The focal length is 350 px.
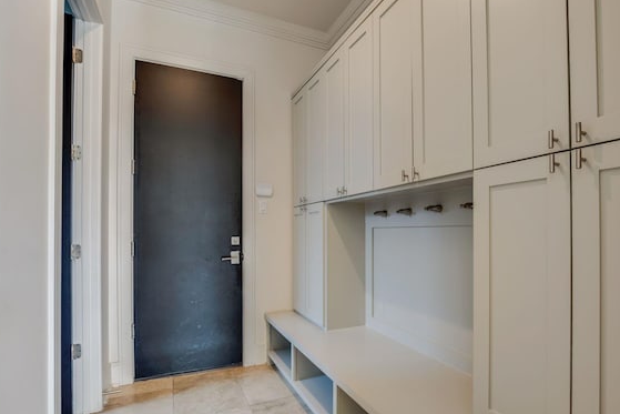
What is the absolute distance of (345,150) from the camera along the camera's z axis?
2.19m

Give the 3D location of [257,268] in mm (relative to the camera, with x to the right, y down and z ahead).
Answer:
(-445, 523, 2979)

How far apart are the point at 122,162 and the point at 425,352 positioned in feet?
8.00

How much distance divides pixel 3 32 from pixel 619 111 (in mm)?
1704

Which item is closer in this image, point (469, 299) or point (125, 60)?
point (469, 299)

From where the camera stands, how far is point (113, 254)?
2537mm

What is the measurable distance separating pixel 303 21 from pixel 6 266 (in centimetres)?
289

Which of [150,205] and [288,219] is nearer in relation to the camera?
[150,205]

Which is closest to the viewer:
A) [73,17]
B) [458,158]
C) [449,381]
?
[458,158]

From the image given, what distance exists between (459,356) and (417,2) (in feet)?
5.72

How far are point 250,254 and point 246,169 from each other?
728 mm

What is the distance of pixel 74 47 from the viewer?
2.19 metres

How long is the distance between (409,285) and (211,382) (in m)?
1.62

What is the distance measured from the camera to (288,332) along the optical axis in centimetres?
246

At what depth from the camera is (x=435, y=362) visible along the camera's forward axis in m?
1.88

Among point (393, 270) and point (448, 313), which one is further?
point (393, 270)

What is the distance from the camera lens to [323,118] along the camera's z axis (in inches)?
99.1

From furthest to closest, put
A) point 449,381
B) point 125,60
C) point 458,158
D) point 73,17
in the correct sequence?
point 125,60
point 73,17
point 449,381
point 458,158

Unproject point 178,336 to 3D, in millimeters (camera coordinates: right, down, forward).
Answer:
(-1012, 997, 2684)

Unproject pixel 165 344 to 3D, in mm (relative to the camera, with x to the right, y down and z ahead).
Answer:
(-1095, 1046, 2659)

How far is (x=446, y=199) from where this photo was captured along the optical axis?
6.22 ft

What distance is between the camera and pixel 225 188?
9.41 ft

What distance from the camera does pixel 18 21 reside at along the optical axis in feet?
3.73
